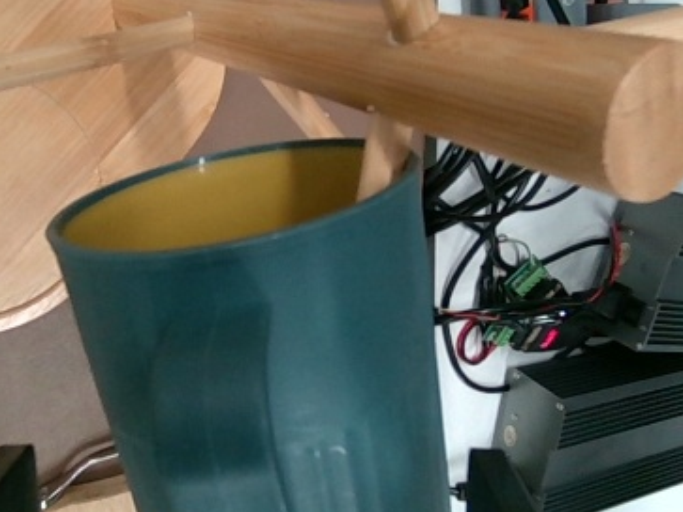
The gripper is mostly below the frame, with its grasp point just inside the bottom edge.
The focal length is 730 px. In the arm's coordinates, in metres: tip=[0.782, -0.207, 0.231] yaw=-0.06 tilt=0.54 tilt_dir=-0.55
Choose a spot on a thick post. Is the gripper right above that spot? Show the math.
Thick post: at (443, 66)
Where the gripper would land: (251, 491)
Gap right in the picture ≈ 0.032 m
Gap up in the picture ≈ 0.094 m
Picture right, in the arm's axes = (cos(yaw), sin(yaw)) = (cos(-0.06), sin(-0.06)) = (0.998, -0.060)
Picture up, in the arm's axes = (-sin(yaw), cos(yaw)) = (0.060, 0.998)
Move = gap right × picture right + gap up × picture up = 0.032 × (0.998, -0.060) + 0.094 × (0.060, 0.998) = (0.038, 0.092) m
Target = tip + move = (0.782, -0.207) + (0.038, 0.092) = (0.820, -0.115) m
Distance to move = √(0.038² + 0.092²) = 0.100 m
Lined up (within 0.02 m)? 0.100 ≥ 0.02, so no
